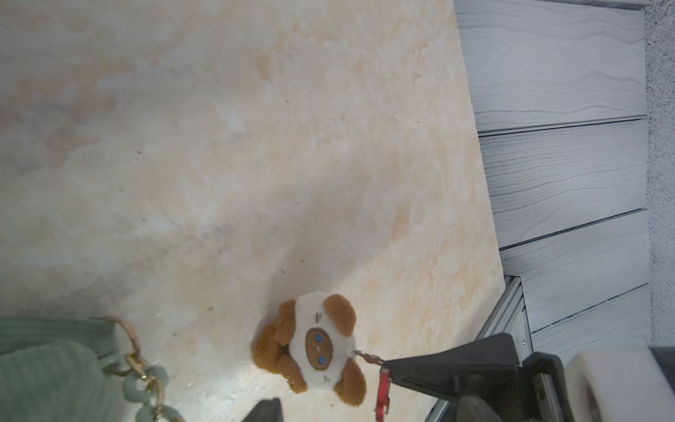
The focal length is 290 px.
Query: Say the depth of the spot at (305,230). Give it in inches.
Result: 8.6 inches
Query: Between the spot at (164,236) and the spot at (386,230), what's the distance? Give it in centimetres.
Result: 17.7 centimetres
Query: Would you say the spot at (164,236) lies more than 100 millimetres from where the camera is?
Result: yes
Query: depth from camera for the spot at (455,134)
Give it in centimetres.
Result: 33.8 centimetres
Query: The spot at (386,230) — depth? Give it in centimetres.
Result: 27.4 centimetres
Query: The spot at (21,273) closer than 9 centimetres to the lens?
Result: no
